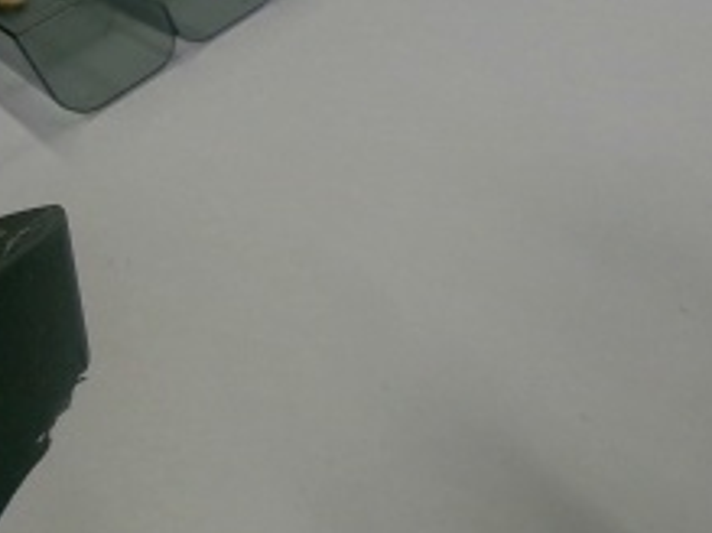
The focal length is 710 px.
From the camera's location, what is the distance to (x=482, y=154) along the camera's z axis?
22.7 cm

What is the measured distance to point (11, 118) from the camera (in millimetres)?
320

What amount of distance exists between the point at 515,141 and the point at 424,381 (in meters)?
0.093

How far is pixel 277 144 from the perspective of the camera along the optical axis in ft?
0.846

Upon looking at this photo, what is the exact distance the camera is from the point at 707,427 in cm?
15.2

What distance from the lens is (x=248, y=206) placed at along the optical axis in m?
0.239

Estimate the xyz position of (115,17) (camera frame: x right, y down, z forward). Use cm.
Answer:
(-10.0, -10.3, 29.1)

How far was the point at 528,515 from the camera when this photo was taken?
5.95 inches

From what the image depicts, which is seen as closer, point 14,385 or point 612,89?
point 14,385

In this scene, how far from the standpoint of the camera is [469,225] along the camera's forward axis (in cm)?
20.8

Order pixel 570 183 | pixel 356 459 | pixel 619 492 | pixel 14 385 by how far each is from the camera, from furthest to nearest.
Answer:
pixel 570 183, pixel 356 459, pixel 619 492, pixel 14 385

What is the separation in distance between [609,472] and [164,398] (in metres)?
0.114

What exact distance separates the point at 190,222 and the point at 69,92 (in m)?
0.100

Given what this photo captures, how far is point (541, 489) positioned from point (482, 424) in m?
0.020

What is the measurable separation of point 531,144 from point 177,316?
0.403 ft

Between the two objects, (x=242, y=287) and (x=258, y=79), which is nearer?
(x=242, y=287)

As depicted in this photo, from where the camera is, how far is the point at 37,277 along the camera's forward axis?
7.9 centimetres

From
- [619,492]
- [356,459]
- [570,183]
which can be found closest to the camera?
[619,492]

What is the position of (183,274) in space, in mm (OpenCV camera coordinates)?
(-54, 2, 224)

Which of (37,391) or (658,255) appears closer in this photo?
(37,391)

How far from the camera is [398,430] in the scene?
171 millimetres

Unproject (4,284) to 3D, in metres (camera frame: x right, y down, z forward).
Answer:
(-0.036, 0.002, 0.074)

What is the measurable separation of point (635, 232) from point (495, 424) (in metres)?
0.069
